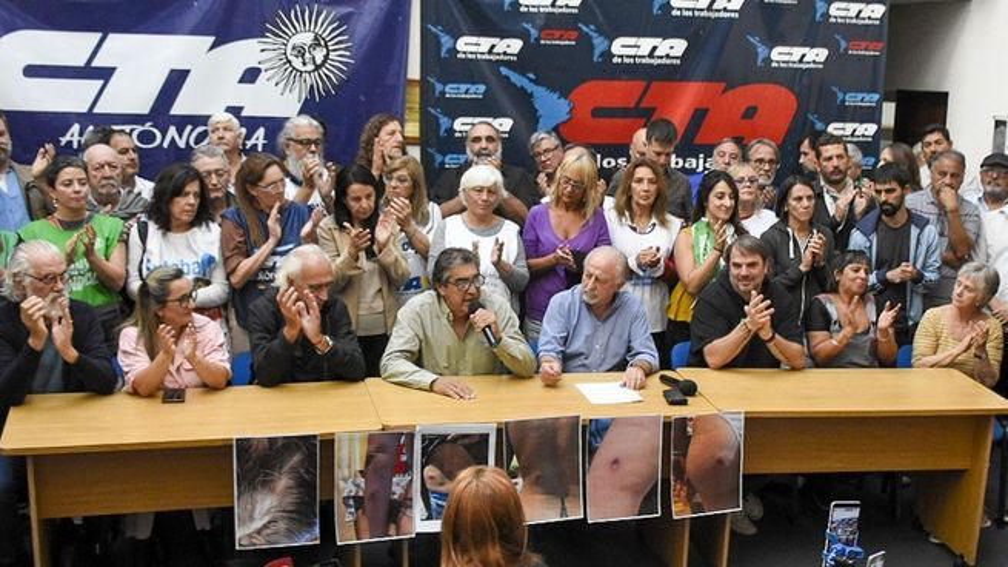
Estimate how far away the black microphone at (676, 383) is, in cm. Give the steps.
Edges: (659, 379), (697, 388)
Actual size parallel to the image plane ~ 15.3 cm
Size in pixels = sqrt((697 - 659)**2 + (388 - 379)**2) = 39 px
Focal length ~ 1060 px
Depth = focal length * actual size / size in pixels = 1060 * 15.3 / 39 = 415.8 cm
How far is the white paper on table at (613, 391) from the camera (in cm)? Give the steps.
Edges: (581, 393), (638, 391)
Actual size parallel to the image plane ~ 22.3 cm
Size in pixels = sqrt((638 - 581)**2 + (393 - 391)**2) = 57 px
Depth = focal length * actual size / size in pixels = 1060 * 22.3 / 57 = 414.7 cm
